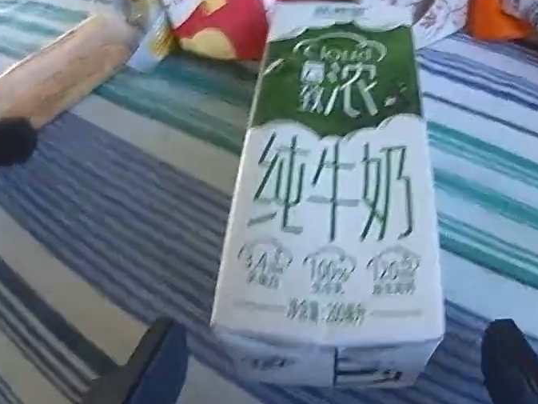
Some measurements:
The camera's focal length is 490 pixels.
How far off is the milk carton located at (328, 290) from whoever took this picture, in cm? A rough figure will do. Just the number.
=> 10
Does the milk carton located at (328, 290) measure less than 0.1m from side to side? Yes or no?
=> Yes.
